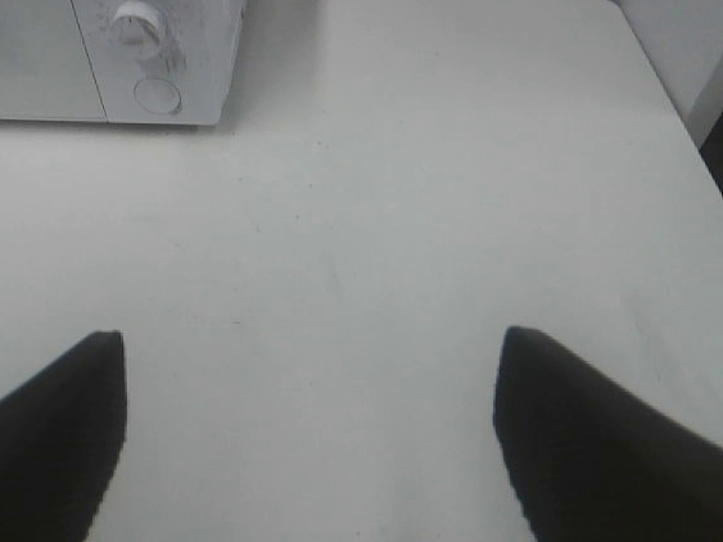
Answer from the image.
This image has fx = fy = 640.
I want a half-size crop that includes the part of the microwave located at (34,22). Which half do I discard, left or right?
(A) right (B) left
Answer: (A)
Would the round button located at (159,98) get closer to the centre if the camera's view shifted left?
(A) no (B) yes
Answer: (B)
